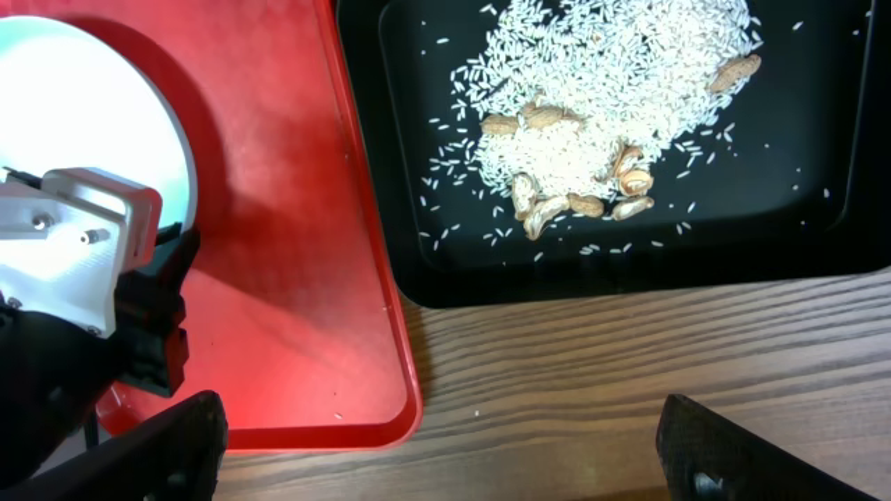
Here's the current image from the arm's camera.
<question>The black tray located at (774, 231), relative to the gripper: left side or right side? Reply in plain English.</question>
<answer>The answer is right.</answer>
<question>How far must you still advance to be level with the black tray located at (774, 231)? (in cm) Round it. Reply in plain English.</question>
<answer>17 cm in the pointing direction.</answer>
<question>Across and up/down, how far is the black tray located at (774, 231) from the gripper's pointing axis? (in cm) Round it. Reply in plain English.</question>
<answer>It's 19 cm right and 3 cm down in the gripper's frame.</answer>
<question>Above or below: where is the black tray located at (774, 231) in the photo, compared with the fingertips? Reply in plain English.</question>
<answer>In the photo, the black tray located at (774, 231) is above the fingertips.</answer>
